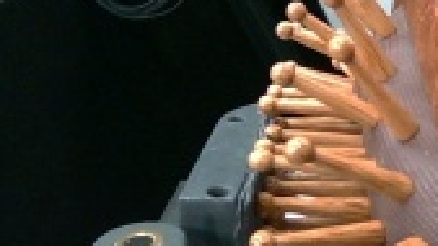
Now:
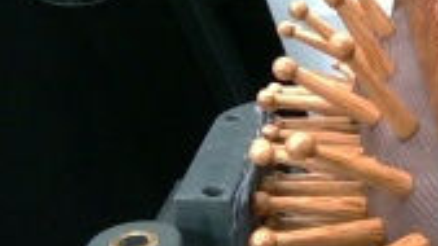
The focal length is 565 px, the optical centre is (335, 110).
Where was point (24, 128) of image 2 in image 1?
[117, 129]
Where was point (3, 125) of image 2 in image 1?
[100, 128]
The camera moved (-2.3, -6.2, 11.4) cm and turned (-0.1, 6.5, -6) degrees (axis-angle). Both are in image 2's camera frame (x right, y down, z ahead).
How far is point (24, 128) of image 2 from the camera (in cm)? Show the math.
Same point in image 1: (117, 129)
Lens distortion: small
Corrected for the turn = (117, 129) rotated by (0.1, -6.5, 6) degrees = (39, 101)
Disparity in y = 101 - 128 = -27 px
Pixels from centre = 101 - 110 = -9 px
Depth = (focal length · move down - pixels from centre · move ahead) / disparity = (565 · (-6.2) - (-9) · 11.4) / (-27) = (-3503 - (-102.6)) / (-27) = -3400.4 / (-27) = 125.9 cm
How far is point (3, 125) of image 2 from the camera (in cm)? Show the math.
Same point in image 1: (100, 128)
Lens distortion: small
Corrected for the turn = (100, 128) rotated by (0.1, -6.5, 6) degrees = (20, 98)
Disparity in y = 98 - 125 = -27 px
Pixels from centre = 98 - 110 = -12 px
Depth = (focal length · move down - pixels from centre · move ahead) / disparity = (565 · (-6.2) - (-12) · 11.4) / (-27) = (-3503 - (-136.8)) / (-27) = -3366.2 / (-27) = 124.7 cm
